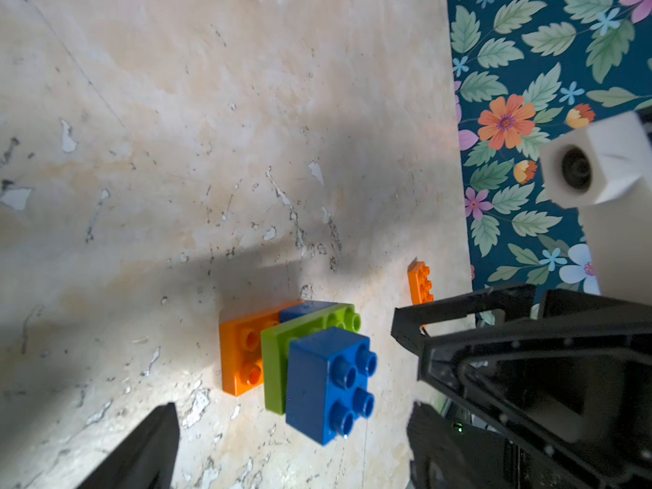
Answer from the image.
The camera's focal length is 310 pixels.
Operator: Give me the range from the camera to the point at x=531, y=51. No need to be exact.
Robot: 0.59 m
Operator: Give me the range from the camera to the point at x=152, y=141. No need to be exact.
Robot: 0.13 m
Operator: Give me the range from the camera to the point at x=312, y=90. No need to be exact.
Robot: 0.22 m
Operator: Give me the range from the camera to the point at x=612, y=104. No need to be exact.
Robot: 0.55 m
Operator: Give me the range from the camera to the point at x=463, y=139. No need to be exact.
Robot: 0.68 m
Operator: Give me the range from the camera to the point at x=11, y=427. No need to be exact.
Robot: 0.09 m
